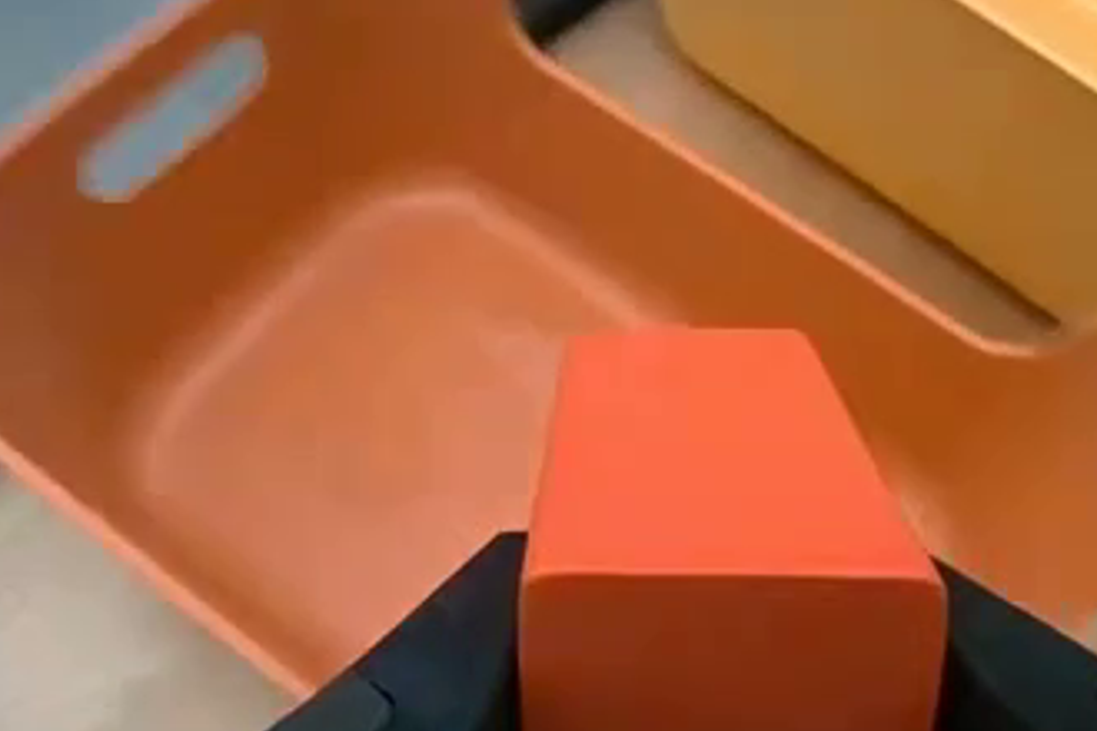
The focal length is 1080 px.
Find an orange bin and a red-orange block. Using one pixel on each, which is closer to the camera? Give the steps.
Orange bin: at (244, 350), depth ≈ 25.5 cm
Red-orange block: at (732, 589), depth ≈ 7.5 cm
Depths: 7.5 < 25.5
Answer: red-orange block
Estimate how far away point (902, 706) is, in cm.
7.7
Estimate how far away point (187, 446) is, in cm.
24.4
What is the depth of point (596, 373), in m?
0.116
